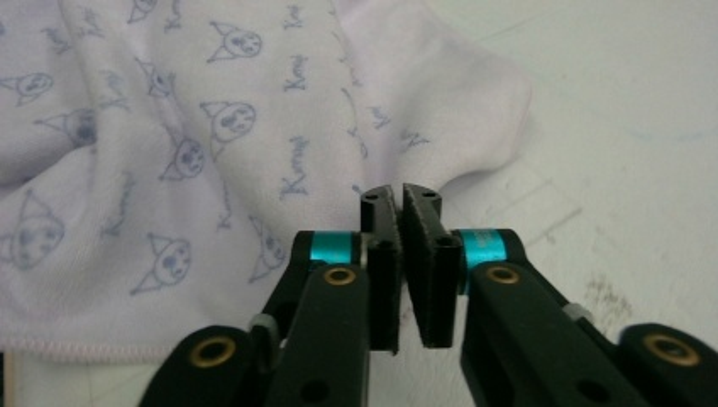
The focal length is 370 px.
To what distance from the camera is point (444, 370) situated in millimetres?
132

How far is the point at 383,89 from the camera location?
20.6cm

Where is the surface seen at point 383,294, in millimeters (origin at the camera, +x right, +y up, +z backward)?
(6, -20, -81)

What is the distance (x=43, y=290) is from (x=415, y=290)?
129 mm

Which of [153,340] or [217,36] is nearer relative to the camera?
[153,340]

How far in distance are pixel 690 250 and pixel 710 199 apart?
0.109ft

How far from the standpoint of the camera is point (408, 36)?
0.22 meters

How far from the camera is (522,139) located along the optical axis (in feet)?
0.65

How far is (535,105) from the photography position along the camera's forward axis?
211mm

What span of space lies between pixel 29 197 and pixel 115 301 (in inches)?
2.24

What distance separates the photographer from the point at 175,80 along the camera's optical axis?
171 mm

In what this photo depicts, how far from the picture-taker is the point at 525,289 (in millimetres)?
66

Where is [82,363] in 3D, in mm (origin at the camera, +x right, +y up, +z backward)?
(-92, -54, -122)

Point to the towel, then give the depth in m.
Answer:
(170, 128), 0.176 m

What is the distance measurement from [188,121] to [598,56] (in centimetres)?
24.7

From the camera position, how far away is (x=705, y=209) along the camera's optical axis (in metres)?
0.17

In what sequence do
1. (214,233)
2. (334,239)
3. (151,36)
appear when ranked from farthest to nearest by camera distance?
(151,36) > (214,233) > (334,239)

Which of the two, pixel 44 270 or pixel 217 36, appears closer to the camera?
pixel 44 270
